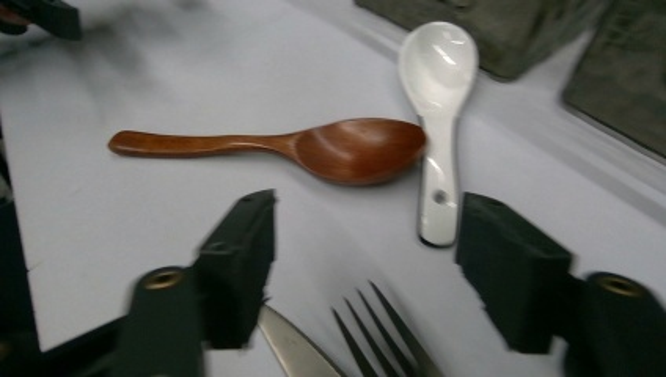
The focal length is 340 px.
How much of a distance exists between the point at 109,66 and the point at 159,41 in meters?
0.043

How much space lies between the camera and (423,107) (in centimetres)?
18.2

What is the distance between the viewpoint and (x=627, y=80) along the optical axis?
14.9 cm

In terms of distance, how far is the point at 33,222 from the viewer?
0.185 meters

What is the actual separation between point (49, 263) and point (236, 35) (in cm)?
19.7

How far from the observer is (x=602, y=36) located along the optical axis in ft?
0.486

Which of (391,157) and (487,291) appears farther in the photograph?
(391,157)

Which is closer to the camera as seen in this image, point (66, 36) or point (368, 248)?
point (368, 248)

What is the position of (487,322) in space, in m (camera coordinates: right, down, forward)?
(0.057, 0.050, 0.126)

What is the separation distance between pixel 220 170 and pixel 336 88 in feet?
0.283

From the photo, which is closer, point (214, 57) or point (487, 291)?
point (487, 291)

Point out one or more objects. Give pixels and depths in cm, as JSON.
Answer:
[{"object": "knife blade", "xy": [294, 346], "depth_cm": 12.8}, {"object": "fork", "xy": [385, 333], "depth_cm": 12.8}]

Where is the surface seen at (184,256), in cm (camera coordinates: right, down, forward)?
(-6.9, 3.2, 15.9)

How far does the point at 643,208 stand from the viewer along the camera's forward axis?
0.471ft

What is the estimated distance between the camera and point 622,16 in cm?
13.8

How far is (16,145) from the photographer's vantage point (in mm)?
226

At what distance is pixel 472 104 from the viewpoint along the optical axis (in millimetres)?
190

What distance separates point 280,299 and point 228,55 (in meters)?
0.190
